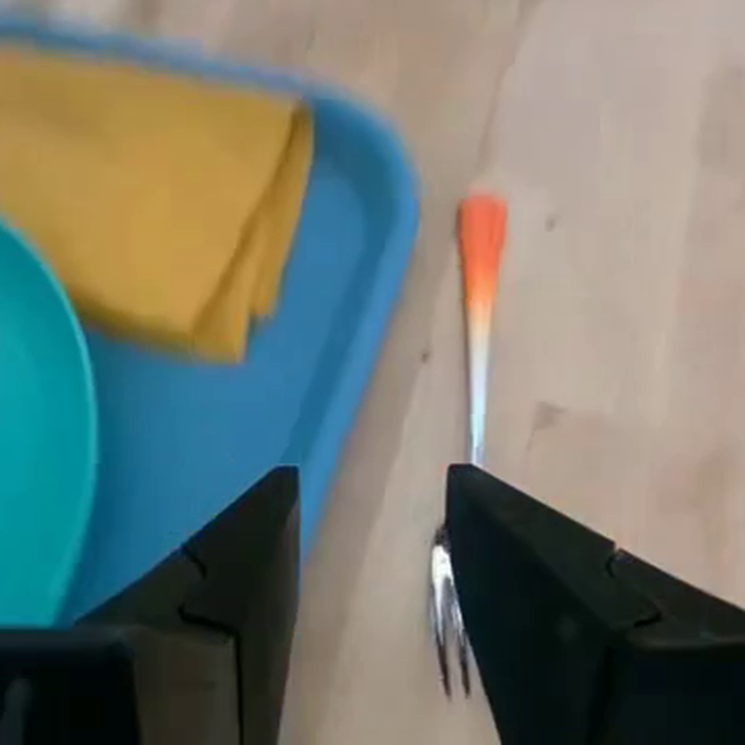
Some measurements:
finger alignment to the yellow napkin at (143, 164):
8 cm to the left / 4 cm up
gripper advance to level with the yellow napkin at (143, 164):
21 cm
